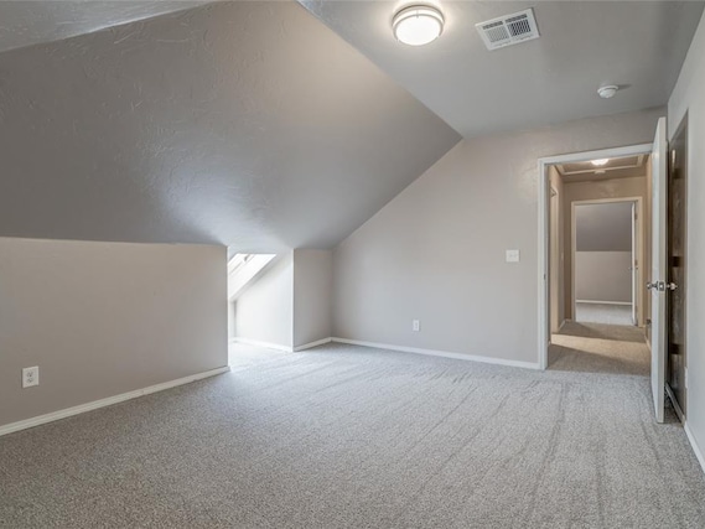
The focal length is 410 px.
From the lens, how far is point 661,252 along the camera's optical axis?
2.52 metres

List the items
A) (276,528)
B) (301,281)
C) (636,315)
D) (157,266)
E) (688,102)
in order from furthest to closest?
(636,315)
(301,281)
(157,266)
(688,102)
(276,528)

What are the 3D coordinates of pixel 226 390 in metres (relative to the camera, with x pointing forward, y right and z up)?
(3.14, -0.97, -0.97)

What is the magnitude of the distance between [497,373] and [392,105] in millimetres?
2417

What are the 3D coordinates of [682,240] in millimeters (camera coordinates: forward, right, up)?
(2570, 2075, 148)

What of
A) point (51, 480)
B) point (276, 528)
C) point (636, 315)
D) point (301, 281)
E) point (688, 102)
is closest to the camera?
point (276, 528)

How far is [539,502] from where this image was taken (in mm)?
1687

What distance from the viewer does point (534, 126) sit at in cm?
372

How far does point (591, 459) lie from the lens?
2.05m

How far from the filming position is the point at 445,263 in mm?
4217

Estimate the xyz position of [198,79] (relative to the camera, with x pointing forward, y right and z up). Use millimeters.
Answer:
(2075, -783, 941)

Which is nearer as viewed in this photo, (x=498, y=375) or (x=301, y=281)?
(x=498, y=375)

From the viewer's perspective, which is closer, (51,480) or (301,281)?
(51,480)

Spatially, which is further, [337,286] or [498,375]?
[337,286]

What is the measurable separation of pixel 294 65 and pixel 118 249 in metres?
1.80

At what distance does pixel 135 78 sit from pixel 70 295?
1.56 metres

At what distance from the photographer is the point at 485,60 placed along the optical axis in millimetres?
2486

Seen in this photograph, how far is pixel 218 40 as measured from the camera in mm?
1950

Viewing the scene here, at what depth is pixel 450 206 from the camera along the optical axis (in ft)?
13.7

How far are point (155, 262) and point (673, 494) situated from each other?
11.1ft

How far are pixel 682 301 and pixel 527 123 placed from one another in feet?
6.18

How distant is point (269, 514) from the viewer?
160 centimetres

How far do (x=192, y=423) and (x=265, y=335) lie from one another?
2.25 m
